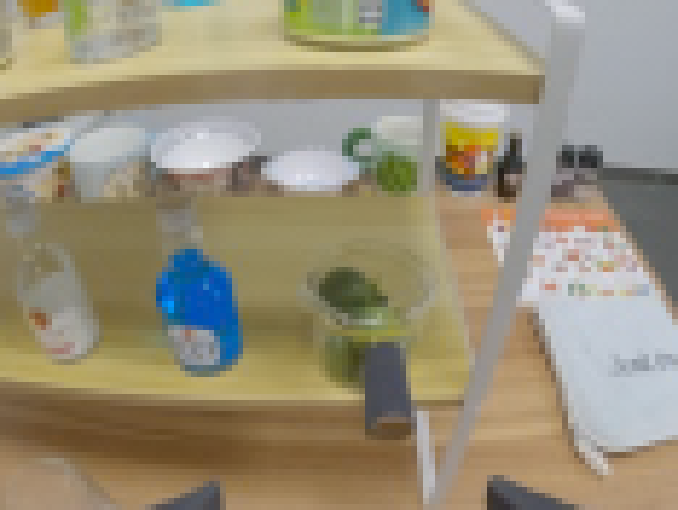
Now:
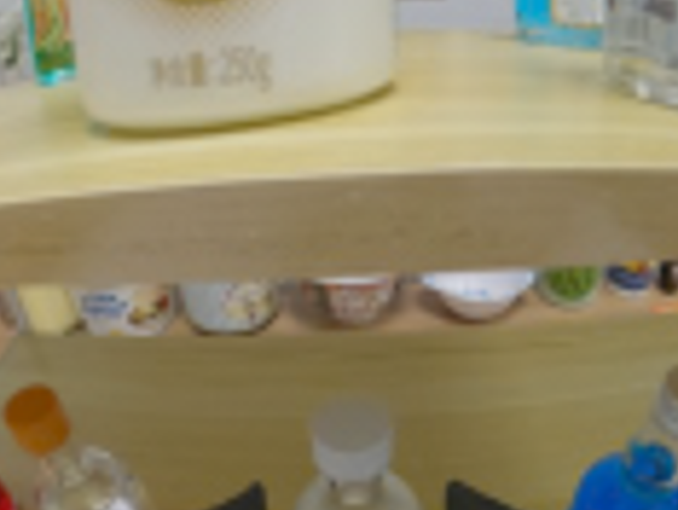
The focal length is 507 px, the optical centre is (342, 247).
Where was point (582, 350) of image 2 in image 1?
[292, 215]
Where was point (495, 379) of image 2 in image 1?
[215, 229]
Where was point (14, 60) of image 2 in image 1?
out of view
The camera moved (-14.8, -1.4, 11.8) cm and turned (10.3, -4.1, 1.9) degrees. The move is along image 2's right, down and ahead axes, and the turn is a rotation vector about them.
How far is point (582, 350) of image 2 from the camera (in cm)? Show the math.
In image 1: (292, 215)
Lens distortion: too large to triangulate
Estimated depth ≈ 26.5 cm
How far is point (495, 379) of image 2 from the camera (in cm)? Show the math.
In image 1: (215, 229)
Lens distortion: too large to triangulate
Estimated depth ≈ 25.3 cm
